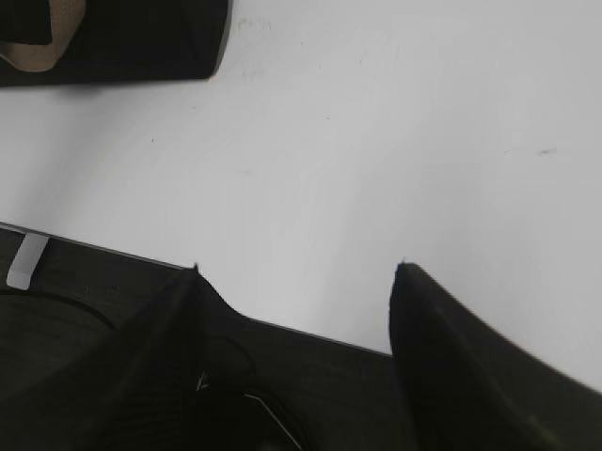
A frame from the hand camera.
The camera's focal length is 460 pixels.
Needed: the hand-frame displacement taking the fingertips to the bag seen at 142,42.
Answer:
119 millimetres to the left; 40 millimetres up; 298 millimetres forward
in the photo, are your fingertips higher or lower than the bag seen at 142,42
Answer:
lower
